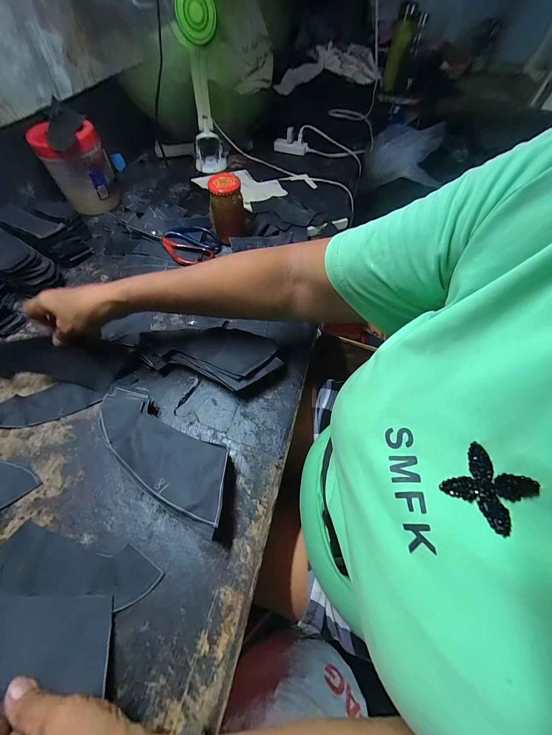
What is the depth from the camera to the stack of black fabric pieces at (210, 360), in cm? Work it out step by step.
Edge pixels: (142, 333), (276, 370)
Real size across the line of sight ≈ 19.9 cm
Size in the image = √((276 − 142)² + (370 − 333)²) = 139 px
Focal length ≈ 280 px
Distance = focal length × real size / size in the image = 280 × 19.9 / 139 = 40.1 cm
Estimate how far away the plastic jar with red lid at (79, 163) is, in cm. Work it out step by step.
Edge pixels: (44, 121), (108, 212)
Real size across the line of sight ≈ 23.4 cm
Size in the image = √((108 − 44)² + (212 − 121)²) = 111 px
Distance = focal length × real size / size in the image = 280 × 23.4 / 111 = 59.0 cm
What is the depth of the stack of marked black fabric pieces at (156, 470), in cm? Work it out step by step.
Edge pixels: (100, 414), (222, 496)
Real size across the line of sight ≈ 17.0 cm
Size in the image = √((222 − 100)² + (496 − 414)²) = 147 px
Distance = focal length × real size / size in the image = 280 × 17.0 / 147 = 32.4 cm
